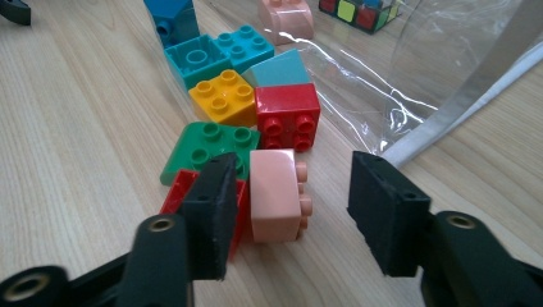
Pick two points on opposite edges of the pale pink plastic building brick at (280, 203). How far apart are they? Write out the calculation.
Actual size: about 4.0 cm
Endpoints: (278, 150), (282, 240)
Apparent size = sqrt((282 - 278)^2 + (240 - 150)^2) = 90 px
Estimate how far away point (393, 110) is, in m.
0.18
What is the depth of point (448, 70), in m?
0.20
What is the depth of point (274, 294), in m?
0.12
